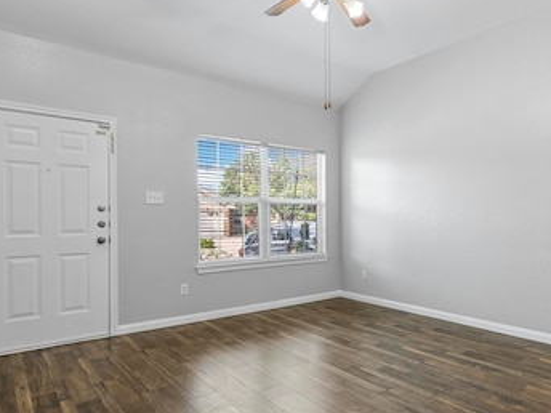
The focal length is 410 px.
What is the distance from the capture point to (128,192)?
4278 mm

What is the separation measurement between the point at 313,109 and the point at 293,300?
246 cm

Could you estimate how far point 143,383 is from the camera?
291cm

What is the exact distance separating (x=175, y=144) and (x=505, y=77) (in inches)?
130

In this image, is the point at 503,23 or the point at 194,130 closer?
the point at 503,23

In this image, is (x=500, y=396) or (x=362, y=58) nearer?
(x=500, y=396)

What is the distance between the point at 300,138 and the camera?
17.4 feet

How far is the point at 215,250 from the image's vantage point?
4.77 m

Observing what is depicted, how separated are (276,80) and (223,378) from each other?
3.28 m

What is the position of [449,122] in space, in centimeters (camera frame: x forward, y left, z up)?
(406, -183, 88)

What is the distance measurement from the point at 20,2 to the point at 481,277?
4.46 metres

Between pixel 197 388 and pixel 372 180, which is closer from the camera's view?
pixel 197 388

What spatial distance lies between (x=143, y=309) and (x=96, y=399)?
1594mm

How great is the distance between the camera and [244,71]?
4.61 m

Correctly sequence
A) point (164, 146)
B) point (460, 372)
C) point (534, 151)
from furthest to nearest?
point (164, 146) → point (534, 151) → point (460, 372)

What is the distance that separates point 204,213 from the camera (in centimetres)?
471

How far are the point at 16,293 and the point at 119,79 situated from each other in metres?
2.08

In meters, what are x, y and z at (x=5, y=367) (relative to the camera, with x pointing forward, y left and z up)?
(3.43, 1.94, -1.20)

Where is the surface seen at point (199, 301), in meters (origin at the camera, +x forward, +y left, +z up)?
(4.57, 0.75, -1.02)

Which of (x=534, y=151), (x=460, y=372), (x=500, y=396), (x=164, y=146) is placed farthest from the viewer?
(x=164, y=146)

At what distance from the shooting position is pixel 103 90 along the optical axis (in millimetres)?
4204

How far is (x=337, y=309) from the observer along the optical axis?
4.78 meters

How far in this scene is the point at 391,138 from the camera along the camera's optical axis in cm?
476
